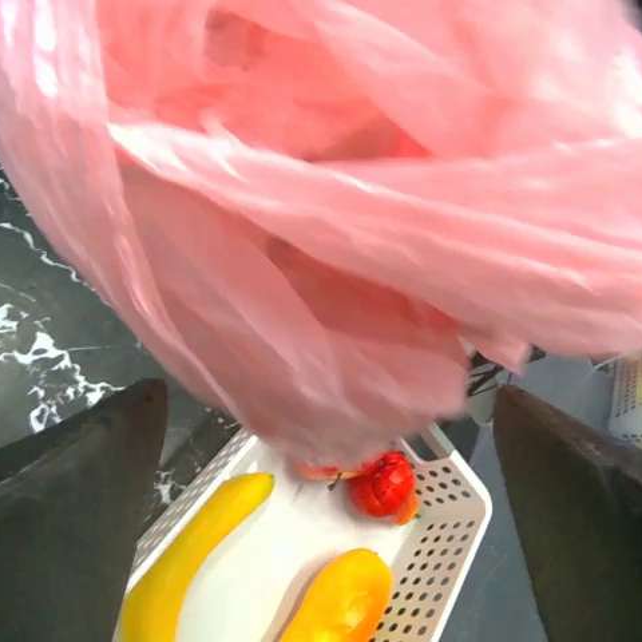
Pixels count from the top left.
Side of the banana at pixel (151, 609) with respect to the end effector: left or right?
The banana at pixel (151, 609) is positioned to the gripper's left.
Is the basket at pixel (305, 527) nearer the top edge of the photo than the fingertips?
No.
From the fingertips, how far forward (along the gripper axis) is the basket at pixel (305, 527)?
Counting only the direction the gripper points, the basket at pixel (305, 527) is ahead of the jaw tips by 3.8in.
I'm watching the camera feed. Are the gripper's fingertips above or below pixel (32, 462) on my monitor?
In the picture, the gripper's fingertips are above pixel (32, 462).
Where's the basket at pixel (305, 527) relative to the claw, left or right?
For alignment with the basket at pixel (305, 527), the direction of travel is left.
